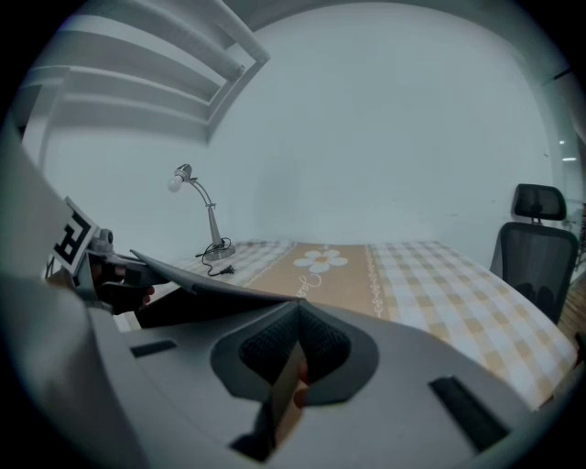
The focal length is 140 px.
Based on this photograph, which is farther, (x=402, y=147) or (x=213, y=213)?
(x=213, y=213)

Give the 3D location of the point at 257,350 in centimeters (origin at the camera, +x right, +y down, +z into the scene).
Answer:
(-2.2, 6.3, 6.1)

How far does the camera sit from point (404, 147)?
1.333 ft

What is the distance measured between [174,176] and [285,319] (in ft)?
1.854

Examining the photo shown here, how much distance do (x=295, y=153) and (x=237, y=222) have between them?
49.4 centimetres

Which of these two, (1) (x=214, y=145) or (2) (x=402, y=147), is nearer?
(2) (x=402, y=147)

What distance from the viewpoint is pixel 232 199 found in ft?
2.459

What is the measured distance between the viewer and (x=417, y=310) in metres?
0.175

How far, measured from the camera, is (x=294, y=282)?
0.338 m

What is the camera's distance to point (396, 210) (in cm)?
47.9

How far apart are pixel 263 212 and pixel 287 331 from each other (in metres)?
0.657

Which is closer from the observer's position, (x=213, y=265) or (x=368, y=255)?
(x=368, y=255)

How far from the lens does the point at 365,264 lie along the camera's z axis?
1.242ft

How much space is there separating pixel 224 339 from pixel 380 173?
0.621 meters

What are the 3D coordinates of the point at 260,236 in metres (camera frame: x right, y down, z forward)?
(-0.203, 0.010, 0.735)

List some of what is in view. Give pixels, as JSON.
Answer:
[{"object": "lid", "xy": [198, 282]}]

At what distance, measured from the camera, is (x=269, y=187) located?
647 millimetres

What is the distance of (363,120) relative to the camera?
43.3cm
